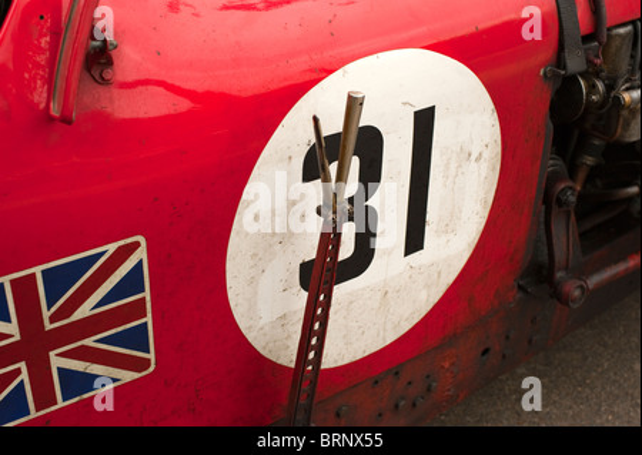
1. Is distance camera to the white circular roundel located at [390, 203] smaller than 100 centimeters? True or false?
false
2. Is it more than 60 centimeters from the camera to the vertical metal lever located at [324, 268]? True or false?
true
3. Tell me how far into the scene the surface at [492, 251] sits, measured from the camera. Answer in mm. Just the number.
1725
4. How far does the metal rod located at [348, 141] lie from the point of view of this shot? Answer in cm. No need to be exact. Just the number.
136
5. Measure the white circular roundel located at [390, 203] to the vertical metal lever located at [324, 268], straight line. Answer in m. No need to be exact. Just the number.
0.15
